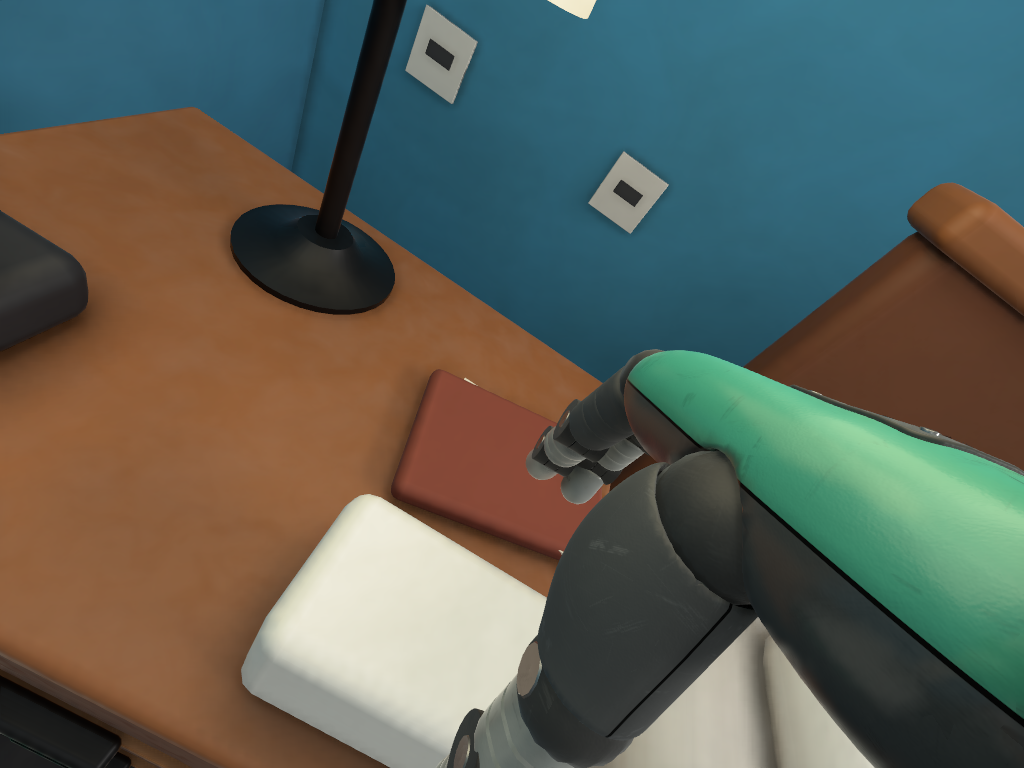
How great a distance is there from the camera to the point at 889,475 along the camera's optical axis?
6.8 centimetres

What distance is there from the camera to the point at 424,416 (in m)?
0.448

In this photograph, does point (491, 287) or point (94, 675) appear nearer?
point (94, 675)

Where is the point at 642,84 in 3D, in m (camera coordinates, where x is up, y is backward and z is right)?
(0.780, -1.204, 0.340)

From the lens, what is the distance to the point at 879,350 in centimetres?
63.2

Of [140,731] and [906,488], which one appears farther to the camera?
[140,731]

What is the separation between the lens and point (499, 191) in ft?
4.828

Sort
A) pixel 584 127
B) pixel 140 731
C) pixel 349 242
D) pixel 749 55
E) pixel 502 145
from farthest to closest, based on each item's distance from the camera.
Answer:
pixel 502 145 > pixel 584 127 > pixel 749 55 > pixel 349 242 > pixel 140 731

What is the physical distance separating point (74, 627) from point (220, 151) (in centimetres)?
54.9

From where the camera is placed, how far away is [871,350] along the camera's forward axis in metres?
0.635

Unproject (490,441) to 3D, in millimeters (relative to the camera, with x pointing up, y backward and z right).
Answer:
(-58, -468, -22)

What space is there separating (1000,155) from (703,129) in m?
0.670

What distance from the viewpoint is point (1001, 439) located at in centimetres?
65.4

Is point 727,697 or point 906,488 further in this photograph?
point 727,697

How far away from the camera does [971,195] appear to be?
0.523 m

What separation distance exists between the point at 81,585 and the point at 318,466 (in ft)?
0.512

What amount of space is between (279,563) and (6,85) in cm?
102.4

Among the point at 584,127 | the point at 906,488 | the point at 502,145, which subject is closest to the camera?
the point at 906,488

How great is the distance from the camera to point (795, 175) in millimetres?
1223

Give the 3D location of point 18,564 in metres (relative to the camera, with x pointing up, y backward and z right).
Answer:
(-0.104, -0.266, -0.284)

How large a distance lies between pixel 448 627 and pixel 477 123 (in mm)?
1443

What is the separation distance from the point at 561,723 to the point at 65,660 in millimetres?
305

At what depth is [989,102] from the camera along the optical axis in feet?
3.413
